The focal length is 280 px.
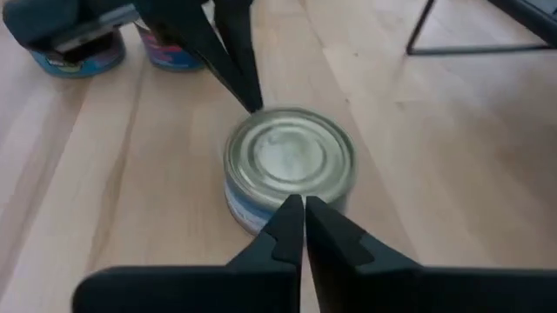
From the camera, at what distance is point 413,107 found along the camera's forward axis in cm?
27.0

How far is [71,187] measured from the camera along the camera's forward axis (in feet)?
0.638

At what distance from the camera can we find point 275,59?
30.8cm

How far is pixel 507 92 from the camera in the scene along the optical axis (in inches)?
11.53

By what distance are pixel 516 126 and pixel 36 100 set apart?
1.443ft

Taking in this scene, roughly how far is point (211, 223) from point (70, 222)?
0.090 meters

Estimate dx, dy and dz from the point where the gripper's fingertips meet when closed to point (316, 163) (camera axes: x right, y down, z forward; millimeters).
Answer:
(10, -15, 51)

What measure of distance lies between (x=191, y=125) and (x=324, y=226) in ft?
0.617

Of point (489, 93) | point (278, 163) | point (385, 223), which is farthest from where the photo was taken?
point (489, 93)

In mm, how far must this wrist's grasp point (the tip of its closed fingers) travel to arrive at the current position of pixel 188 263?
97

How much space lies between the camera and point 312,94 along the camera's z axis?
10.77 inches

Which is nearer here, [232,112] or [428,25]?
[232,112]

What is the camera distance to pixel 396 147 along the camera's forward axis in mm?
236

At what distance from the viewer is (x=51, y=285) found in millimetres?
155

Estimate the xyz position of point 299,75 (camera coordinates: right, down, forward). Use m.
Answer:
(0.021, -0.087, 0.292)

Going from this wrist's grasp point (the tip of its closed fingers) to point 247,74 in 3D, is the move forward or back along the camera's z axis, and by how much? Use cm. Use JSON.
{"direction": "forward", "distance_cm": 6.6}

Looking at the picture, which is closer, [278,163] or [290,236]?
[290,236]

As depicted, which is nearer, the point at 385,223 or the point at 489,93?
the point at 385,223

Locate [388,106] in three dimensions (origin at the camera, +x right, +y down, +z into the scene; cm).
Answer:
(10.4, -5.0, 26.8)

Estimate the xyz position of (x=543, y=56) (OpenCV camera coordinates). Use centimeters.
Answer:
(32.5, -12.5, 34.3)

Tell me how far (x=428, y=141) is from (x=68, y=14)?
260mm

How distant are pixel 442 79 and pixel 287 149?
9.16 inches

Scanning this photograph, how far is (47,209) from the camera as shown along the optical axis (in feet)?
0.600

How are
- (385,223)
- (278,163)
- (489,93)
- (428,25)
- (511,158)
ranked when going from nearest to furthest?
(278,163), (385,223), (511,158), (489,93), (428,25)

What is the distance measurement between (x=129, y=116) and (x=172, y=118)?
0.038m

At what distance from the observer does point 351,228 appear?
7.7 cm

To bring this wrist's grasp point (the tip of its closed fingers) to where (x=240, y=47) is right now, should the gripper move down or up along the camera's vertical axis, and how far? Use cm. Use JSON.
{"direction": "up", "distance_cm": 8.5}
